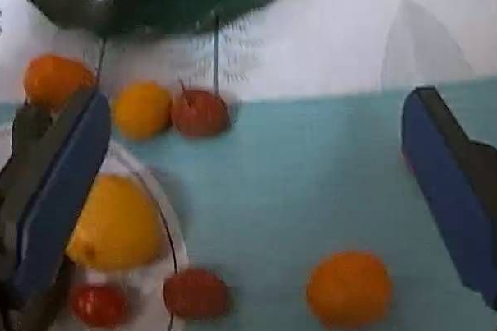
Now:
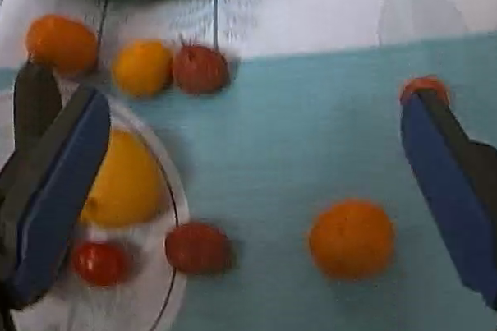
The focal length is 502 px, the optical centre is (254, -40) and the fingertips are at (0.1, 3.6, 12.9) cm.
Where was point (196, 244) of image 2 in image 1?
[195, 291]
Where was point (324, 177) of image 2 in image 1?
[324, 225]
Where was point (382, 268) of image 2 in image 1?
[380, 316]
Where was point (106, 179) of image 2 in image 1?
[104, 221]
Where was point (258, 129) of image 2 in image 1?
[258, 174]
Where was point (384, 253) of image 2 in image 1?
[382, 302]
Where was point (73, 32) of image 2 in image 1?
[71, 72]
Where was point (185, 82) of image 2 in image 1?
[184, 127]
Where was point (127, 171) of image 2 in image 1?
[126, 215]
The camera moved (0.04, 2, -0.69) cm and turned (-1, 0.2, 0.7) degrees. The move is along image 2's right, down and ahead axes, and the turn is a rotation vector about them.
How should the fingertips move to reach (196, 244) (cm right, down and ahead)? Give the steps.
Match in image 1: (195, 291)
Lens distortion: too large to triangulate
Estimated depth ≈ 20.8 cm
Right of the camera ≈ -2.7 cm
Down from the camera ≈ 13.4 cm
From the fingertips = (right, down, depth) − fingertips = (-2.7, 13.4, 20.8) − (0.1, 3.6, 12.9) = (-2.8, 9.8, 7.9) cm
Between the fingers? no
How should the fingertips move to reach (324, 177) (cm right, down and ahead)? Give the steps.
Match in image 1: (324, 225)
Lens distortion: too large to triangulate
Estimated depth ≈ 24.8 cm
Right of the camera ≈ 3.7 cm
Down from the camera ≈ 11.6 cm
From the fingertips = (right, down, depth) − fingertips = (3.7, 11.6, 24.8) − (0.1, 3.6, 12.9) = (3.6, 8.0, 11.9) cm
Between the fingers? no
